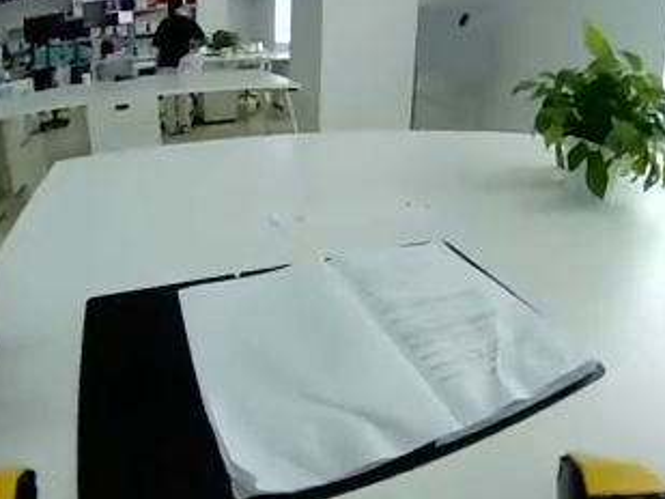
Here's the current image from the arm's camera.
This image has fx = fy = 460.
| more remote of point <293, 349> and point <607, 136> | Point <607, 136>. |
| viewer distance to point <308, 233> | 0.661 metres. |
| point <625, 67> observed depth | 0.827 metres. |
